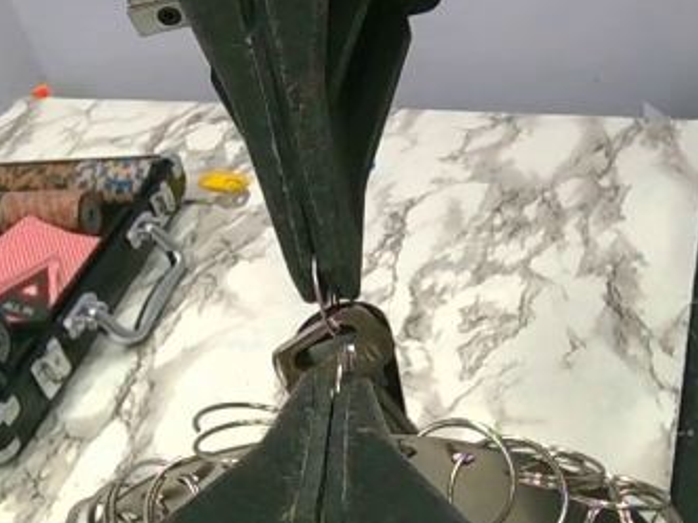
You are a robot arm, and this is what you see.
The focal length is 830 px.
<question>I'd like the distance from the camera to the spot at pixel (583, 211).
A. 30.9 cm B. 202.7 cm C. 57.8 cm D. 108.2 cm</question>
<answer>C.</answer>
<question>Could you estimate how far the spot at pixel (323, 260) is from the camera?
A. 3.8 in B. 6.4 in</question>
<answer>B.</answer>
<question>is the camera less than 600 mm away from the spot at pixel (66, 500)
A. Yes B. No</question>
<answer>A.</answer>
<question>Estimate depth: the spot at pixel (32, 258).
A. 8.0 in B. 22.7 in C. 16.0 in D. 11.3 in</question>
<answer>B.</answer>
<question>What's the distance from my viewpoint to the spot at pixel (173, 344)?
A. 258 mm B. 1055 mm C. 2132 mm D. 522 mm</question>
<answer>D.</answer>
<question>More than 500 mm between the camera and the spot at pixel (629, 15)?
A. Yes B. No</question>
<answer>A.</answer>
